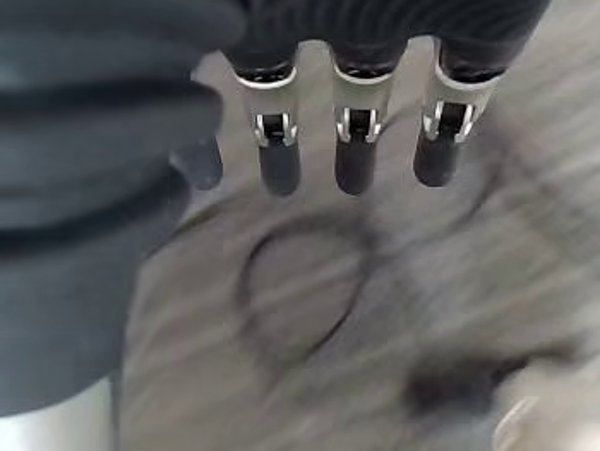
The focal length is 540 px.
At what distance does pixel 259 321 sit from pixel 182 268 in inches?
4.59

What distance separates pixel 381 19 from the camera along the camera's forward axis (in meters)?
0.10

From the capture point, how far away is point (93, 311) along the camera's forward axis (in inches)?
2.52

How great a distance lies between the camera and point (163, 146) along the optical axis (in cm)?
7.0

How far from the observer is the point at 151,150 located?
0.07 meters

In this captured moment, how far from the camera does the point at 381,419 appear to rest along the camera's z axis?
60.9cm

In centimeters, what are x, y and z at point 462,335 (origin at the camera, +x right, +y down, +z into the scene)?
(17.8, 12.2, 58.7)

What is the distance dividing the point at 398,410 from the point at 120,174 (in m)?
0.60

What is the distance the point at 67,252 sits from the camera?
0.188 ft

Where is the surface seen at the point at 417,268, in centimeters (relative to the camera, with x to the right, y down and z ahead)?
(13.0, 4.9, 59.7)

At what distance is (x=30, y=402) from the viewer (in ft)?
0.20

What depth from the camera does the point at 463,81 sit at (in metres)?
0.15

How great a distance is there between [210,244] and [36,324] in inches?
23.63

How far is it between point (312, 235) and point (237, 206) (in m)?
0.10

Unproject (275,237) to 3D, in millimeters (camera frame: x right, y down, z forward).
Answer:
(-30, 15, 631)

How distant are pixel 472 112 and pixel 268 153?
6.7cm

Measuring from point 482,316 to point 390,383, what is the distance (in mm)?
128

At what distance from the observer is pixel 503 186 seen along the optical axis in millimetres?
574
